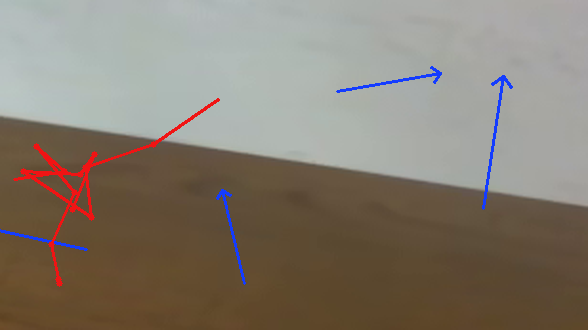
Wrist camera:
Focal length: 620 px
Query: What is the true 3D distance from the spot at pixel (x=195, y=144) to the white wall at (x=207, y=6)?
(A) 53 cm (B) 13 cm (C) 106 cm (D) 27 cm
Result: B
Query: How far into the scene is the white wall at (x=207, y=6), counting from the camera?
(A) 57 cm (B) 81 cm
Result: A
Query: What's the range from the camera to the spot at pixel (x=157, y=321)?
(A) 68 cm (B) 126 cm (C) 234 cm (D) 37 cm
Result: D
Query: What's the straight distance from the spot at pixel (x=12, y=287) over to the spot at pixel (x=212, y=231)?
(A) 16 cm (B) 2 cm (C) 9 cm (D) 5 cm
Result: A
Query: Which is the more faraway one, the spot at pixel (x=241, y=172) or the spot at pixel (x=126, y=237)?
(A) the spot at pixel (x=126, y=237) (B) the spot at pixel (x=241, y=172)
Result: B
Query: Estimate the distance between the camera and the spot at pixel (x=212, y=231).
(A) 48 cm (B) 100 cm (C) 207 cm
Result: A
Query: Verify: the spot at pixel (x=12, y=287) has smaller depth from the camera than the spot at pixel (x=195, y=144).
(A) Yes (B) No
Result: A
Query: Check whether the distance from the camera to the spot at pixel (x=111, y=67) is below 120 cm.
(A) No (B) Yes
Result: B
